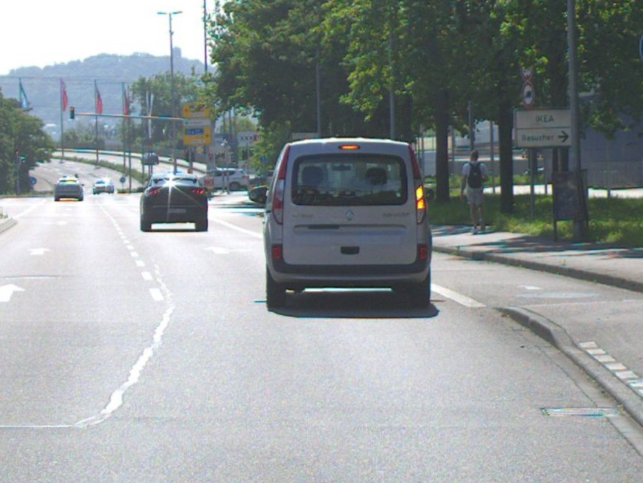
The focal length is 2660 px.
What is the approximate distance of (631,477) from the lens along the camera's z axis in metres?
13.0

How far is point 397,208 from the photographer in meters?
27.3

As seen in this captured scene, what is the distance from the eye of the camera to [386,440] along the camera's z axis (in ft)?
48.1

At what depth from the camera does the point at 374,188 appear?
90.0 ft

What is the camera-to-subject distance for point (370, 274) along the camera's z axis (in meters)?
27.3

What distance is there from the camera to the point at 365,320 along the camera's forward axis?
25.6 meters

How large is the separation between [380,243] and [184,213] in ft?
156

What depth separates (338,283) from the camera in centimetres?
2792

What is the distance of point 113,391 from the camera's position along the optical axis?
17.4m

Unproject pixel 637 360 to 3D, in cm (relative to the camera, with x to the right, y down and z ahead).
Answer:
(235, 88, 1978)

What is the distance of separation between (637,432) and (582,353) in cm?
609

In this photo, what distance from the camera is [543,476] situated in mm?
12960

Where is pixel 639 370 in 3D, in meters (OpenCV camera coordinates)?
(2.28, 0.92, 19.10)

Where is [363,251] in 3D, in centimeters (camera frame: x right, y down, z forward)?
(43, 10, 2729)
